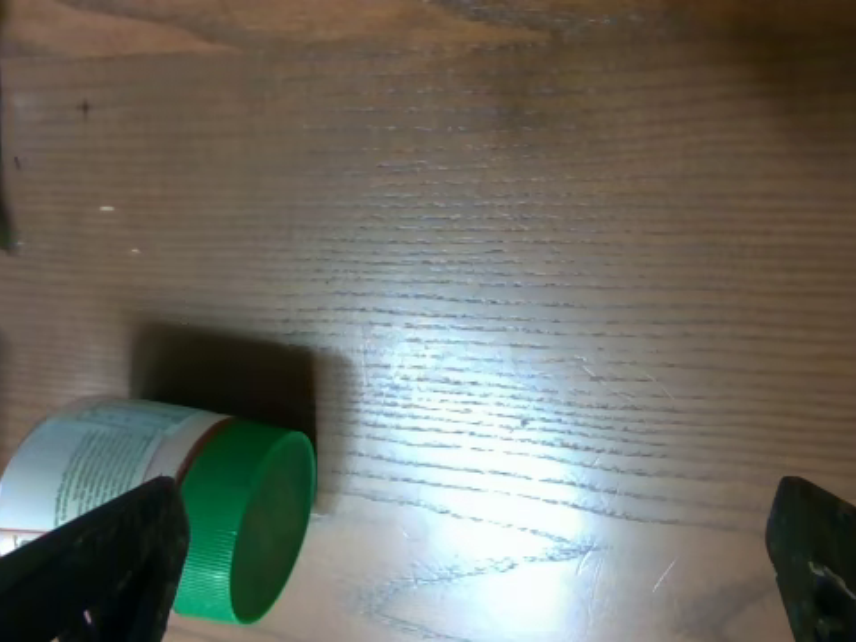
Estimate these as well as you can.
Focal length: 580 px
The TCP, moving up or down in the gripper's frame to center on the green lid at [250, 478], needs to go 5cm down.
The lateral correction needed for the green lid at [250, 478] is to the left.
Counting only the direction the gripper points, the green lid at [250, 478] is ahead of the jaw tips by 7cm.
